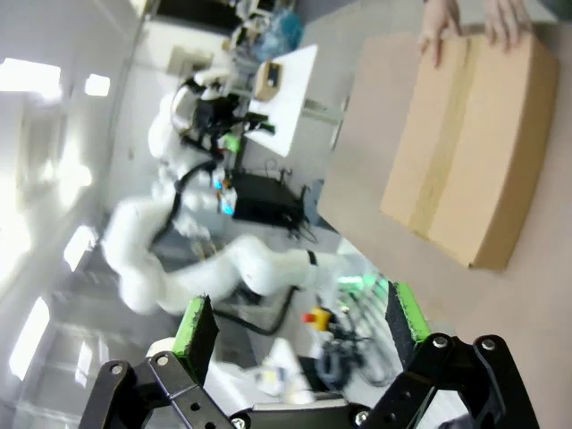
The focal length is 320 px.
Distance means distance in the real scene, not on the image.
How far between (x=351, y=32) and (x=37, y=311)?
4086 millimetres

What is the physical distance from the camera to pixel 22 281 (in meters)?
2.162

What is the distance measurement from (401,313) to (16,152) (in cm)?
270.2

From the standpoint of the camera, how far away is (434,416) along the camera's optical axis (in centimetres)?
61.9

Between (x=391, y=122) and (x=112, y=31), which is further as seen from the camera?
(x=112, y=31)

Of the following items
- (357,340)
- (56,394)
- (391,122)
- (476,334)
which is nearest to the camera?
(476,334)

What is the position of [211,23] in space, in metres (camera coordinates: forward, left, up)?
(4.476, 1.208, 3.177)

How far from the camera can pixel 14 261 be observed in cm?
199.7

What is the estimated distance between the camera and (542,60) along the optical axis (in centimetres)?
32.0

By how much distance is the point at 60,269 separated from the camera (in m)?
3.129

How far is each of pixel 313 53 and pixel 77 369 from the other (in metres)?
3.233

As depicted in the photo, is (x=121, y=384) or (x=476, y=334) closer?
(x=121, y=384)

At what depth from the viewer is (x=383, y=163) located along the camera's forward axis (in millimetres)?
778

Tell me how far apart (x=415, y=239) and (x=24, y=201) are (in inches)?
111.45

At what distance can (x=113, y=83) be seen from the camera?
3874 mm

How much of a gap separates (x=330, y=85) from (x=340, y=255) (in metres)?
2.256

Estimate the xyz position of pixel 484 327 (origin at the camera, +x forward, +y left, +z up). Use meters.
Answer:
(0.446, -0.327, -0.175)

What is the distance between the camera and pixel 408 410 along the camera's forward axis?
7.3 cm

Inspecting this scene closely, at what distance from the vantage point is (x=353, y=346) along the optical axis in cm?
94.3

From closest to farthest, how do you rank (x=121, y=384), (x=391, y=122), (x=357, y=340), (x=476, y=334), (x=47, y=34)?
(x=121, y=384) → (x=476, y=334) → (x=391, y=122) → (x=357, y=340) → (x=47, y=34)

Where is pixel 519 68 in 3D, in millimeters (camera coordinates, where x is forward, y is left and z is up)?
(331, -323, 211)

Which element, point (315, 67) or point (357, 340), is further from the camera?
point (315, 67)

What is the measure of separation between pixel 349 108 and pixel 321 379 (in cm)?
90.0
